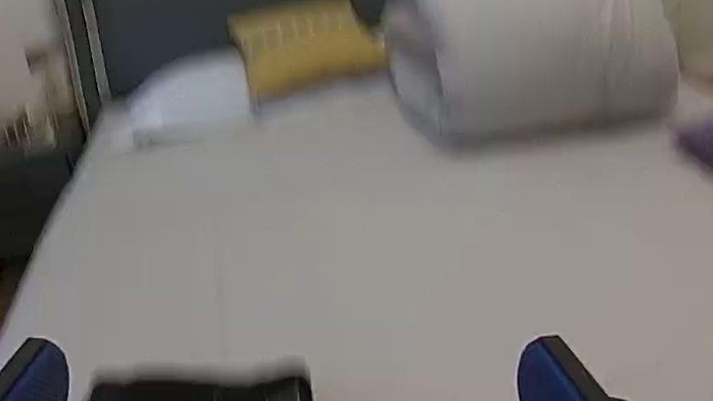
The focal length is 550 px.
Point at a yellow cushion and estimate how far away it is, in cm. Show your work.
Location: (307, 42)
Endpoints: (244, 59), (364, 26)
Apparent span = sqrt((364 - 244)^2 + (59 - 26)^2) = 124 px
True span ≈ 43.9 cm
Depth = focal length * true span / apparent span = 550 * 43.9 / 124 = 194.7 cm
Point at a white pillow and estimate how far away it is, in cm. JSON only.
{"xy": [193, 98], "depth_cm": 176.5}
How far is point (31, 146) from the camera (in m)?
2.035
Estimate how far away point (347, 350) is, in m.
0.655
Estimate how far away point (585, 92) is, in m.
1.141
